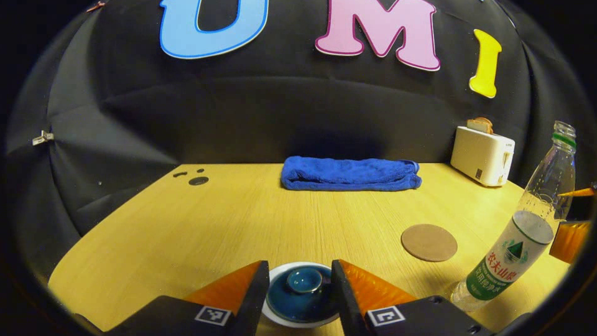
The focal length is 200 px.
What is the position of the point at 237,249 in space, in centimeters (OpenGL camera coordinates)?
(-8.8, -13.4, -25.7)

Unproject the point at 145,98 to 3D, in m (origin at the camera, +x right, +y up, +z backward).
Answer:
(-0.450, 0.241, -0.428)

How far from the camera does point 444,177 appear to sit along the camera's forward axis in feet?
1.59

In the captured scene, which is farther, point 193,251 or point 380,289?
point 193,251

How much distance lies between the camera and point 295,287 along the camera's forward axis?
4.71 inches

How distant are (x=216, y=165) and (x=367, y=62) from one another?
21.96 inches

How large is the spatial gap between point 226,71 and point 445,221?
2.008 feet

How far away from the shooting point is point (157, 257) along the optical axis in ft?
0.69

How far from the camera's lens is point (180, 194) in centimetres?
41.4

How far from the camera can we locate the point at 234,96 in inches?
18.24

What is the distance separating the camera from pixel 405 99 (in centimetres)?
46.5

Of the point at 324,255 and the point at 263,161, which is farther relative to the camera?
the point at 263,161

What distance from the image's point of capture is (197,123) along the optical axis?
506 millimetres

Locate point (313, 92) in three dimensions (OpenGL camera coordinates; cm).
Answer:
(3.7, 21.5, -46.5)

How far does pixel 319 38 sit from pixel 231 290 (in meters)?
0.52

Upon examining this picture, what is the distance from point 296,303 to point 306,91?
480 millimetres

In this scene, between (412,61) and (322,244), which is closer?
(322,244)

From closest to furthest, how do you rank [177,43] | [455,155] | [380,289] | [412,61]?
[380,289] → [177,43] → [412,61] → [455,155]

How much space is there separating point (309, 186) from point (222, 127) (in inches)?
12.04

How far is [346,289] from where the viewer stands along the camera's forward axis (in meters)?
0.10

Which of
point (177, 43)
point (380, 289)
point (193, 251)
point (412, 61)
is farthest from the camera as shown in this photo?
point (412, 61)

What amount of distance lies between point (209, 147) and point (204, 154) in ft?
0.11

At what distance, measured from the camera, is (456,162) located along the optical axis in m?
0.52
